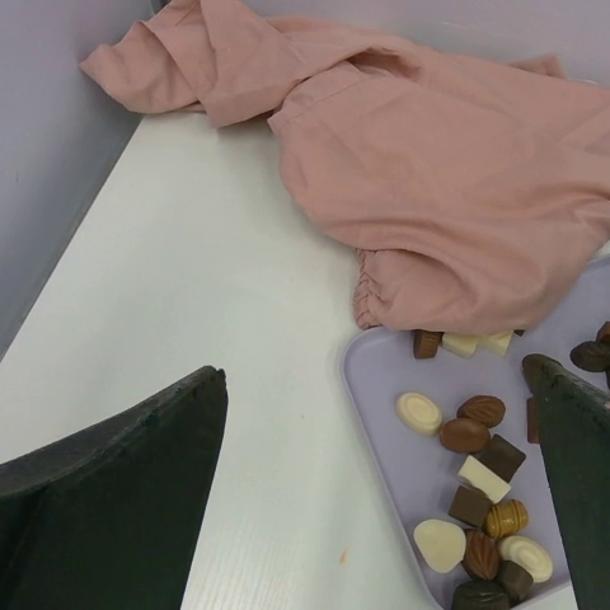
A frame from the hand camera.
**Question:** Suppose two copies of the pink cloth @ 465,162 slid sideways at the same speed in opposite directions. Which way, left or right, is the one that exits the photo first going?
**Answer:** right

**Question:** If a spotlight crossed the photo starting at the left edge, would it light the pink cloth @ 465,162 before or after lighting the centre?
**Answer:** after

